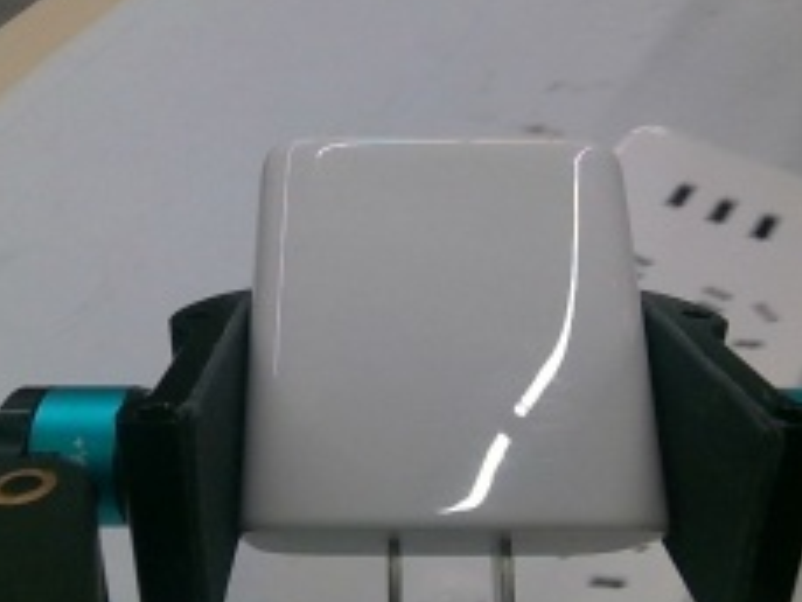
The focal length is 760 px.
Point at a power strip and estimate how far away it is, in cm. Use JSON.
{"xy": [751, 236], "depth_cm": 24.5}
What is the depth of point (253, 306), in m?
0.101
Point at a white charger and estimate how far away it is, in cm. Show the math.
Location: (450, 411)
Opposite edges: (250, 414), (653, 414)
Apparent span = 653 - 250 = 403 px
Physical span ~ 4.9 cm
Depth = focal length * physical span / apparent span = 760 * 4.9 / 403 = 9.2 cm
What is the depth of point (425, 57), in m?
0.384
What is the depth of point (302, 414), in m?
0.093
